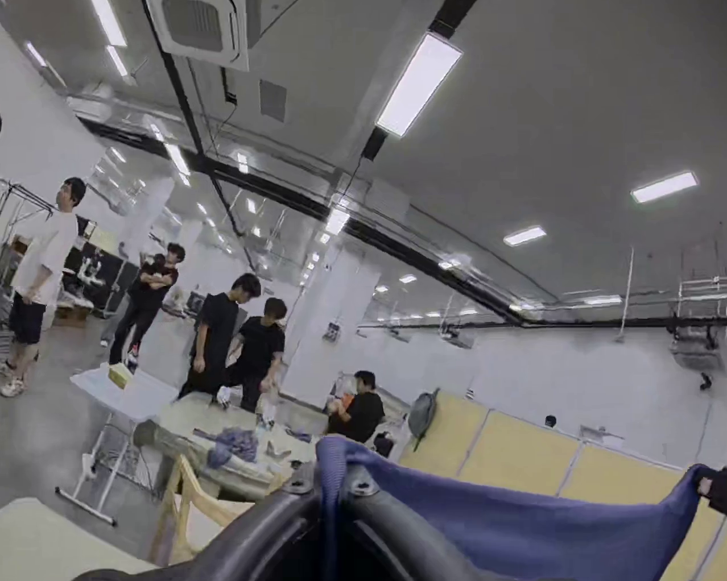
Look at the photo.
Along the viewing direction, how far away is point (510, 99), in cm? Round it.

374 centimetres

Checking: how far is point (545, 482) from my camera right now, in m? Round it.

1.53 metres

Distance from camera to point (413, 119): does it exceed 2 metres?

yes

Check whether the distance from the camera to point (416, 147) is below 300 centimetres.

no

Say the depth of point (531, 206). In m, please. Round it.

5.74 metres

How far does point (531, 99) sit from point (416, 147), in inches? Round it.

100 inches

